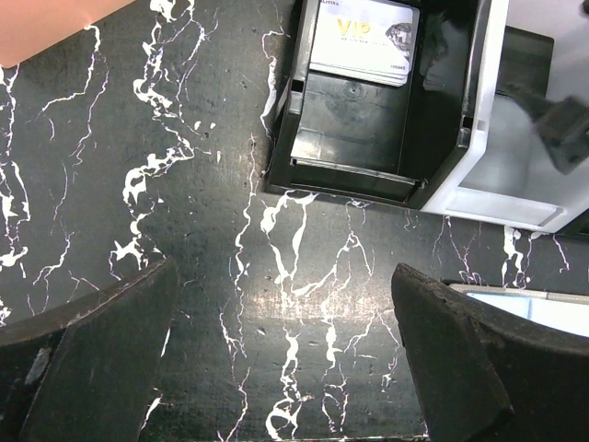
(1) Which sits in front relative to the camera, pixel (x=386, y=320) or pixel (x=429, y=139)?
Solution: Pixel (x=429, y=139).
(2) Depth of pixel (x=119, y=346) from the viewer?
Solution: 9.9 cm.
(3) Can you tell how far pixel (x=100, y=105) is from the camera?
Solution: 26.9 cm.
(4) What's the depth of pixel (x=556, y=225) in this frame?
Solution: 28.8 cm.
(5) What's the 3D distance pixel (x=100, y=105) to pixel (x=429, y=139)?
Solution: 24.7 cm.
(6) Find the distance between pixel (x=283, y=323) and the camera.
Solution: 29.5 cm.
